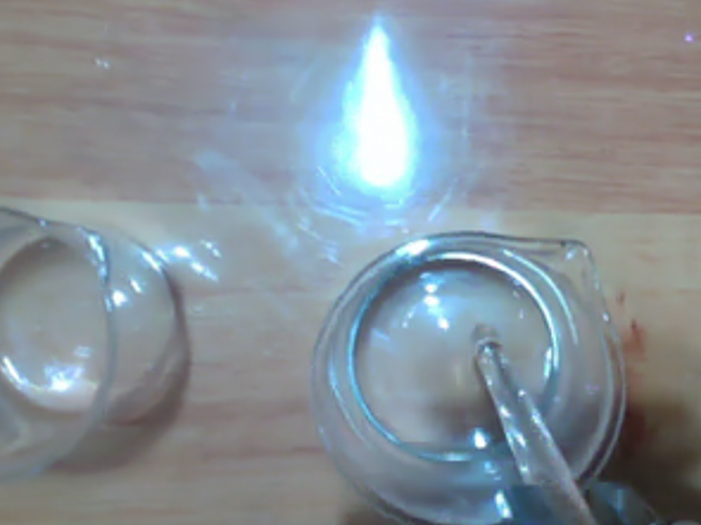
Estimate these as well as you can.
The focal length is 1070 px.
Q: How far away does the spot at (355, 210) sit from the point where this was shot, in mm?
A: It's 403 mm away.
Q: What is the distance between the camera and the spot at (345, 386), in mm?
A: 390 mm or so.
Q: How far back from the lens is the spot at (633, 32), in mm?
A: I'd estimate 397 mm.
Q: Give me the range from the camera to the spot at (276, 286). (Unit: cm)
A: Its depth is about 40.4 cm.
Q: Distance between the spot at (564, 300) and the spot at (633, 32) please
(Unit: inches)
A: Somewhere around 4.1 in.
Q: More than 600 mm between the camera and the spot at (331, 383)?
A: No.
